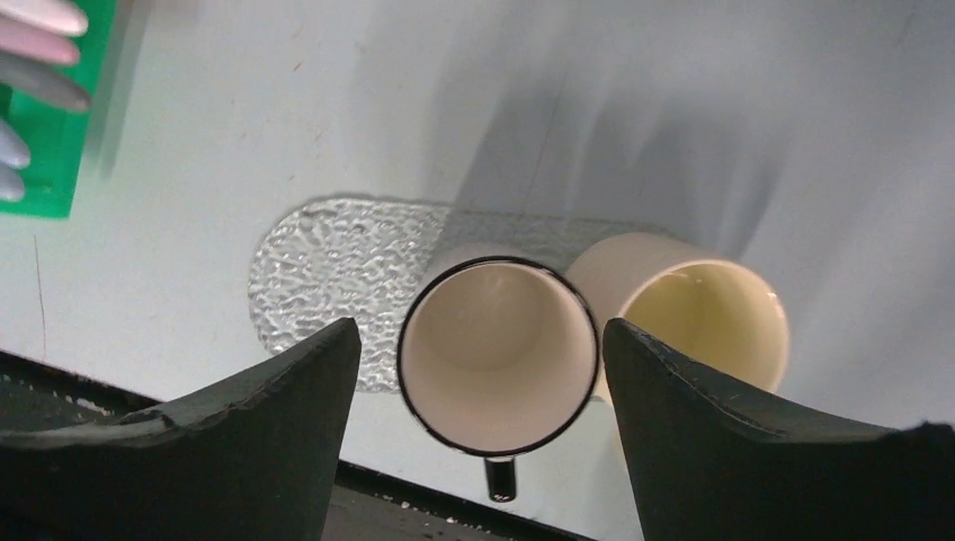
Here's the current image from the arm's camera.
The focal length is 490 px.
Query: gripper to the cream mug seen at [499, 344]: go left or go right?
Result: Right
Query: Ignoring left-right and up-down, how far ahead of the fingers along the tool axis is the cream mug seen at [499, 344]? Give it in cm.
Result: 7 cm
